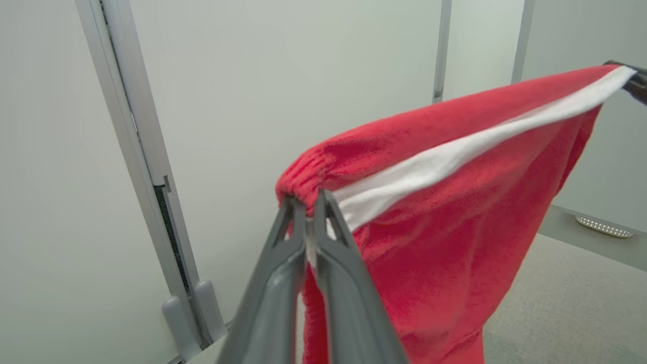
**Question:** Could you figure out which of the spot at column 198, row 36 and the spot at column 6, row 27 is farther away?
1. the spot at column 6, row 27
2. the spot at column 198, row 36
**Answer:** 2.

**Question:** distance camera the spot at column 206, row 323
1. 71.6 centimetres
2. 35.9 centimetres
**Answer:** 1.

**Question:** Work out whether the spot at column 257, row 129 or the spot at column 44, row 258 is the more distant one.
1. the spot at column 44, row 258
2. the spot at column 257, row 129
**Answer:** 2.

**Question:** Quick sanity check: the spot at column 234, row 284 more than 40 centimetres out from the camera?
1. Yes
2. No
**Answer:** 1.

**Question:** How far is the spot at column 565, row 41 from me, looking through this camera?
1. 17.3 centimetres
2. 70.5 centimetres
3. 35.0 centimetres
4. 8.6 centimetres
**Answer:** 2.

